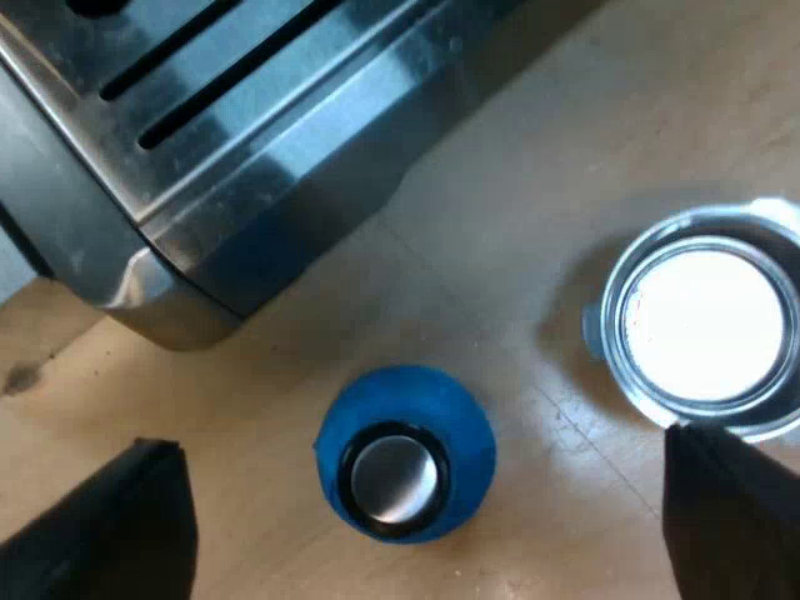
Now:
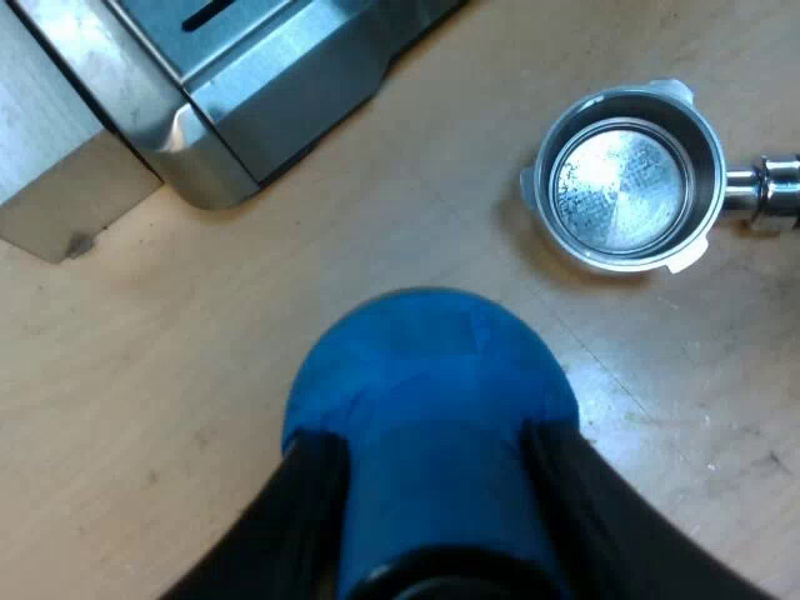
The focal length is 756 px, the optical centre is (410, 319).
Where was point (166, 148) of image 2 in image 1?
[119, 303]
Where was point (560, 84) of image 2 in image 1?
[620, 172]
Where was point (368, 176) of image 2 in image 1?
[380, 290]
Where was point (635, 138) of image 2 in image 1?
[727, 263]
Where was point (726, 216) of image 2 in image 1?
out of view
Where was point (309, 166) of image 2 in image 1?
[306, 276]
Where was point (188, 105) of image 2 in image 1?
[146, 249]
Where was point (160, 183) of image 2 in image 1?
hidden
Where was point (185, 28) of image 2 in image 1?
[143, 143]
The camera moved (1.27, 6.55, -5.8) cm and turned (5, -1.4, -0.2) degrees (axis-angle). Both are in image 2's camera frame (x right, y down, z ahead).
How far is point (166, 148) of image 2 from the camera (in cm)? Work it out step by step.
Same point in image 1: (119, 303)
Lens distortion: small
With the camera's turn undone = (119, 303) rotated by (-5, 1.4, 0.2) degrees = (139, 368)
Disparity in y = 368 - 148 = 220 px
Pixels from centre = 368 - 319 = 49 px
Depth = (focal length * move down - pixels from centre * move ahead) / disparity = (756 * 6.55 - 49 * (-5.8)) / 220 = (4951.8 - (-284.2)) / 220 = 5236 / 220 = 23.8 cm
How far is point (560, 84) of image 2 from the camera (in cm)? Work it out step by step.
Same point in image 1: (620, 172)
Lens distortion: small
With the camera's turn undone = (620, 172) rotated by (-5, 1.4, 0.2) degrees = (638, 239)
Disparity in y = 239 - 84 = 155 px
Pixels from centre = 239 - 319 = -80 px
Depth = (focal length * move down - pixels from centre * move ahead) / disparity = (756 * 6.55 - (-80) * (-5.8)) / 155 = (4951.8 - 464) / 155 = 4487.8 / 155 = 29.0 cm
